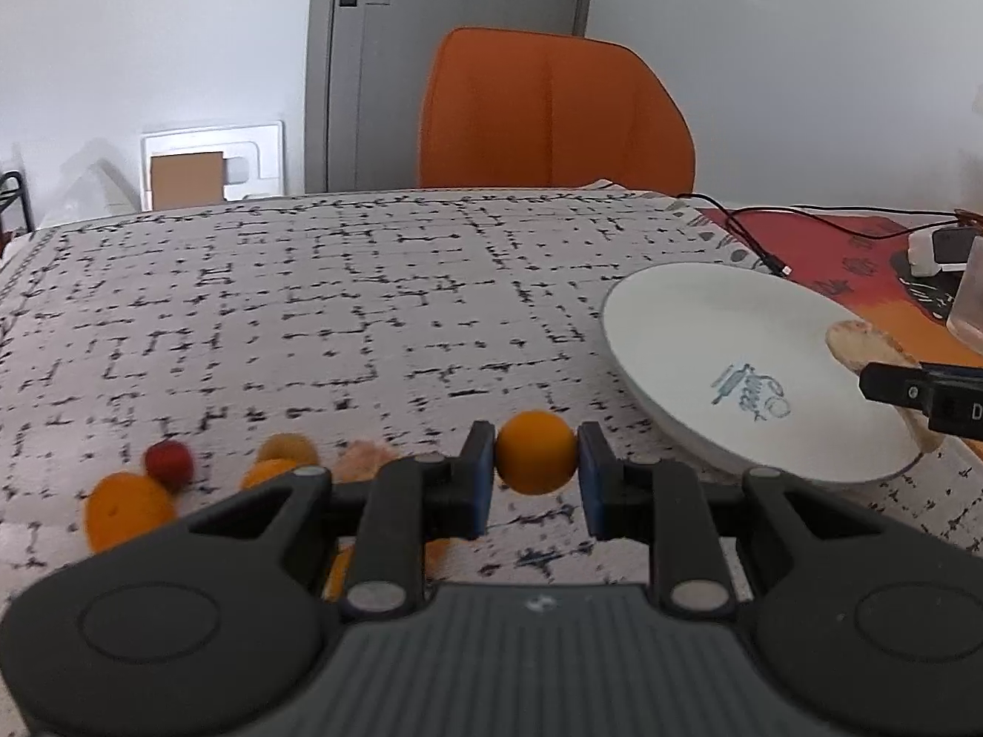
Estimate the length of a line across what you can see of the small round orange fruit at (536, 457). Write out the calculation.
True size ≈ 2.3 cm
Edges: (536, 410), (536, 495)
Size in pixels = 495 − 410 = 85 px
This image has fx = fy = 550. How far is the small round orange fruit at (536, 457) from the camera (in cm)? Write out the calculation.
Depth = focal length × true size / size in pixels = 550 × 2.3 / 85 = 14.9 cm
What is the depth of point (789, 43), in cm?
95.5
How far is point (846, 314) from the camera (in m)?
0.34
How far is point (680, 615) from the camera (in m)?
0.06
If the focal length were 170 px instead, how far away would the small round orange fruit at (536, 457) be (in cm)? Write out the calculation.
Depth = focal length × true size / size in pixels = 170 × 2.3 / 85 = 4.6 cm
